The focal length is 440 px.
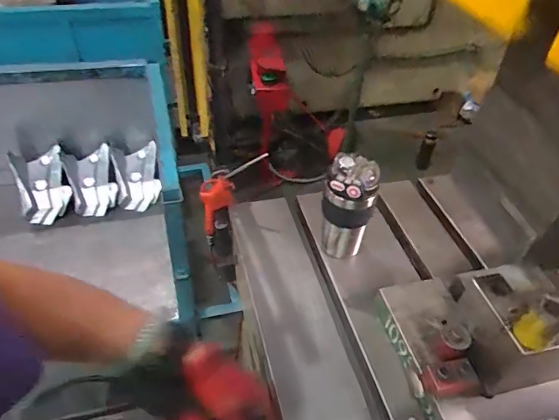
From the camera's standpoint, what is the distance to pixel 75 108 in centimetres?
134.9

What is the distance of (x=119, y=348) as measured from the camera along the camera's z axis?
42.1 cm

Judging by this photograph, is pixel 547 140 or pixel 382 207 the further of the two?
pixel 382 207

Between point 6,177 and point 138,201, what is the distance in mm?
353

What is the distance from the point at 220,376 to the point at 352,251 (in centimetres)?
38.1

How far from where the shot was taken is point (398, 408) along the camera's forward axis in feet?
1.95

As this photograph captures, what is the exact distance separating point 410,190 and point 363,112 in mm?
1661

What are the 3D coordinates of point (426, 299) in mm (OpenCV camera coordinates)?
(227, 138, 677)

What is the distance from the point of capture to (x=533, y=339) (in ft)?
1.61

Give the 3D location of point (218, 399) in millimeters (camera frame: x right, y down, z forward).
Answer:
(-60, 187, 435)

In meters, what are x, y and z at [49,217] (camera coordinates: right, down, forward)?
(-0.637, 0.021, 1.217)

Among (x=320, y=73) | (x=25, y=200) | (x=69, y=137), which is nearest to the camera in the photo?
(x=25, y=200)

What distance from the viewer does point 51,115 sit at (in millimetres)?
1393

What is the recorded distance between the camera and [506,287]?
1.788 ft

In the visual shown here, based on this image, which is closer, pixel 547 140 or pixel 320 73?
pixel 547 140

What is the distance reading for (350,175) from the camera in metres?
0.66

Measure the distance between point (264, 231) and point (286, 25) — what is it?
1312 millimetres

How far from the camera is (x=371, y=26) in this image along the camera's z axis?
1694mm

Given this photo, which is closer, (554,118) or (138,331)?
(554,118)

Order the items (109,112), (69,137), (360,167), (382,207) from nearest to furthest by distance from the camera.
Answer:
1. (360,167)
2. (382,207)
3. (109,112)
4. (69,137)

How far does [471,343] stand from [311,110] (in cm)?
180.7

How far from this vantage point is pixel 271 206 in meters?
0.85

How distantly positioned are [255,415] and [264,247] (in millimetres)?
369
